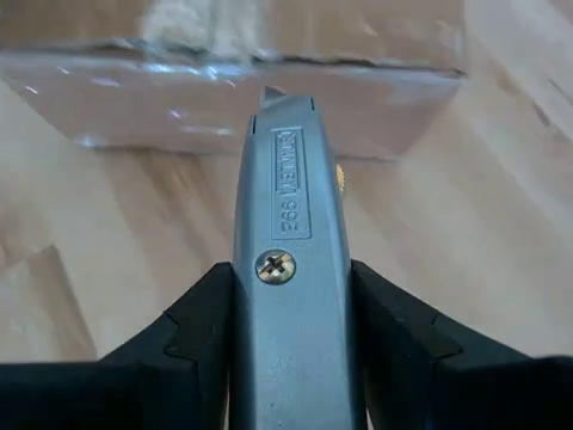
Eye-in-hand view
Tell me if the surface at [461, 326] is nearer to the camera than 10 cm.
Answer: yes
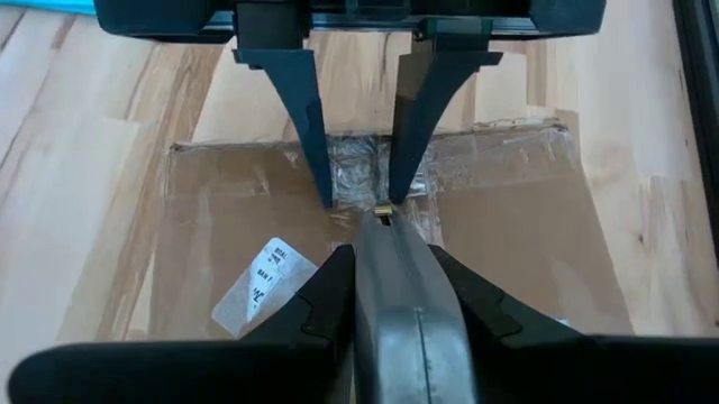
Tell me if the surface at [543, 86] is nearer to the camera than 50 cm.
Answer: yes
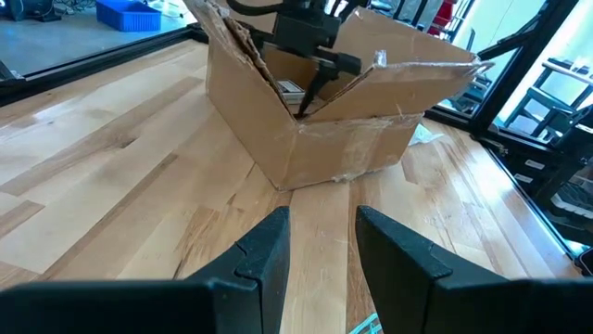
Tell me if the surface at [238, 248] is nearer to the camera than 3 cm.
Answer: no
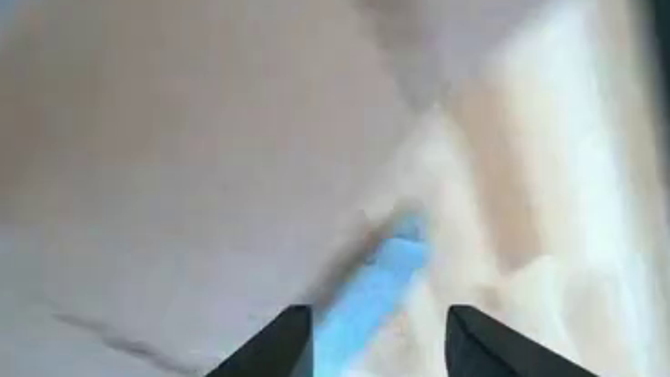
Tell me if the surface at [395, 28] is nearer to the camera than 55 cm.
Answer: yes
